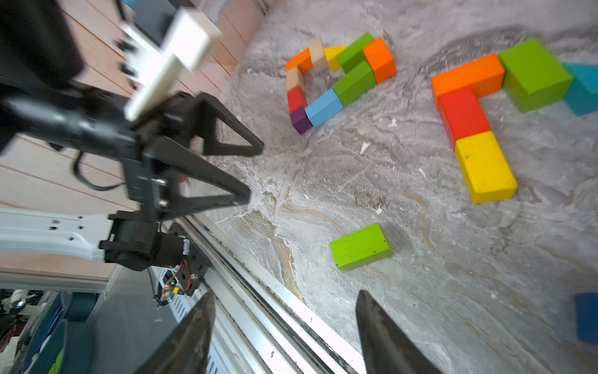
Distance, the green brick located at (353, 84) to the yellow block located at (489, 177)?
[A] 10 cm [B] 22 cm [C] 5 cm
B

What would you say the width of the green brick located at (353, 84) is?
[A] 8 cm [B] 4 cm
B

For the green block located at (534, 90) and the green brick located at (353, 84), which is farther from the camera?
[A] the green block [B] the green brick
B

